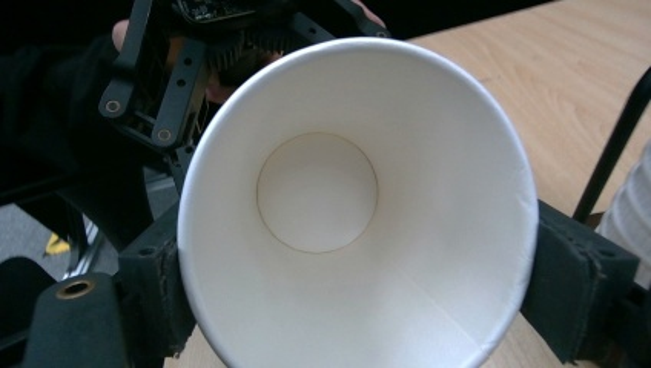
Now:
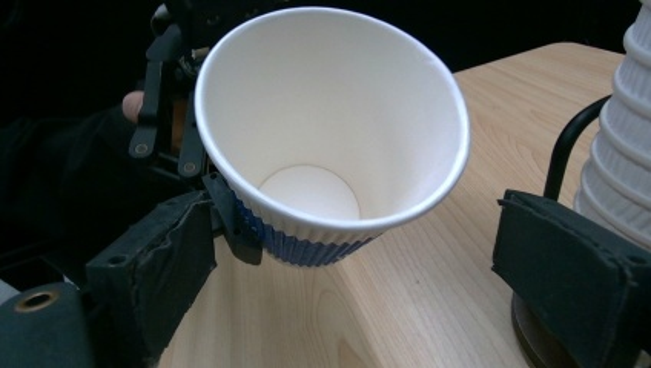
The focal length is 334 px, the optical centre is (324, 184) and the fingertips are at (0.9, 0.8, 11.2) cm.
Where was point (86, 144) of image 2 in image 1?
[93, 73]
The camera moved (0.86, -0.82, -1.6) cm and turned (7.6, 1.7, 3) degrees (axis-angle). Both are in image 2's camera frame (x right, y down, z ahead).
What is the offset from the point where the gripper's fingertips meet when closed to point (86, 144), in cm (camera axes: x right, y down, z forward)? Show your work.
Match in image 1: (93, 73)
Lens distortion: small, but the point shifts too little to triangulate reliably
Depth ≈ 27.3 cm
Right of the camera = (x - centre x) × depth / focal length = (86 - 324) × 27.3 / 334 = -19.5 cm
Down from the camera = (y - centre y) × depth / focal length = (144 - 184) × 27.3 / 334 = -3.3 cm
From the fingertips = (right, down, depth) - fingertips = (-19.5, -3.3, 27.3) - (0.9, 0.8, 11.2) = (-20.4, -4.1, 16.1) cm
Between the fingers? no
